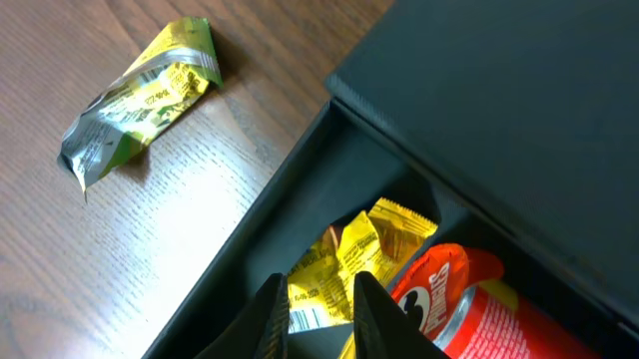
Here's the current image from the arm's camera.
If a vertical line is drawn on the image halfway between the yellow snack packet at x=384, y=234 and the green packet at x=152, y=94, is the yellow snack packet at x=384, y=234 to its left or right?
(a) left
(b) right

(b)

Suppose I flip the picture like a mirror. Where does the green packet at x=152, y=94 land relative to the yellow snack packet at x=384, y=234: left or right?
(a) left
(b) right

(b)

